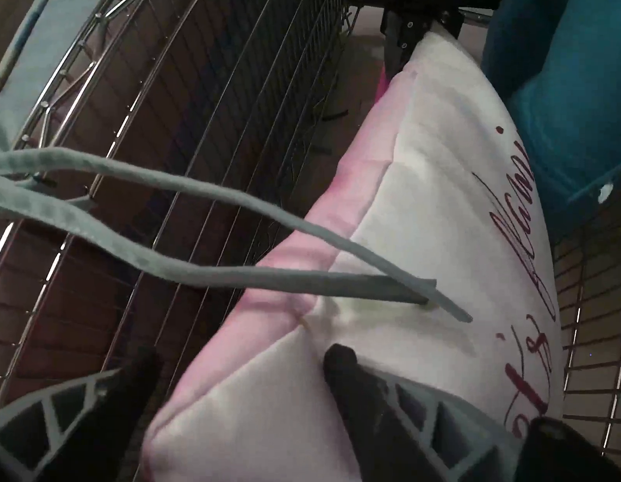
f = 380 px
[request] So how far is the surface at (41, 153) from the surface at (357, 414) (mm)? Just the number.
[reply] 150
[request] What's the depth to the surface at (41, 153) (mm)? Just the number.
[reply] 135
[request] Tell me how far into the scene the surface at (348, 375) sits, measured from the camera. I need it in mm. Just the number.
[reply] 108
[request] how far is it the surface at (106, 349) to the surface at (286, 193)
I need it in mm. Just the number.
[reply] 453
